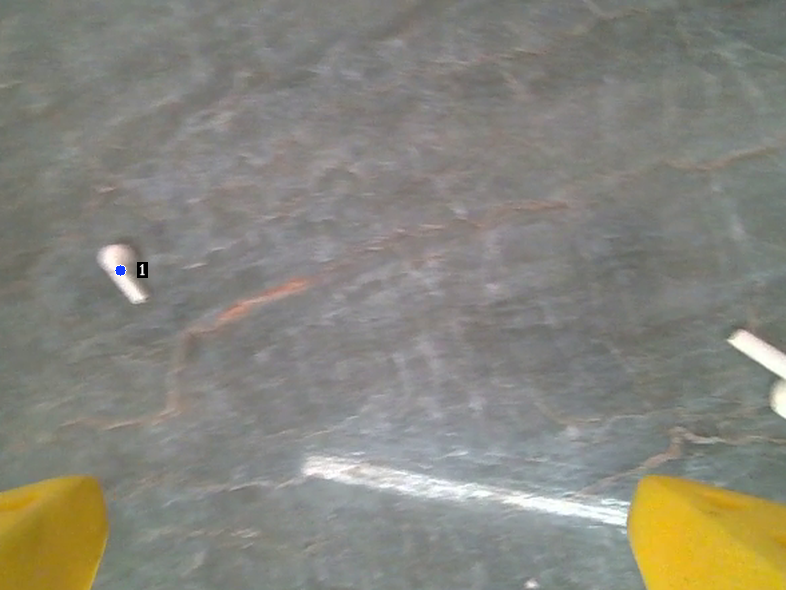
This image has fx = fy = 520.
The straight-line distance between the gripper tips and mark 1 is 22 cm.
